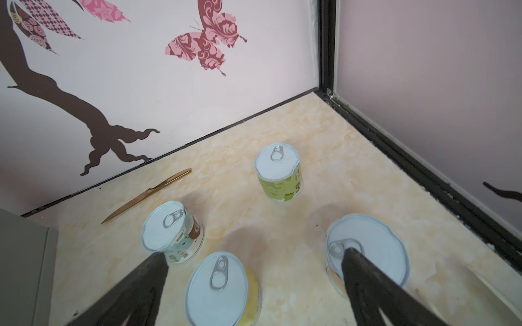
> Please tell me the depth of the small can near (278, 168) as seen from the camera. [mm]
Looks like 287mm.
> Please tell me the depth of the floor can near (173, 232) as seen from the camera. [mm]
Looks like 266mm.
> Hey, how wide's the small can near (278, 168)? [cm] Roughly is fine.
Approximately 7cm.
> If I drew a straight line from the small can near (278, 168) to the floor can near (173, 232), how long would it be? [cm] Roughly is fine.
About 18cm apart.
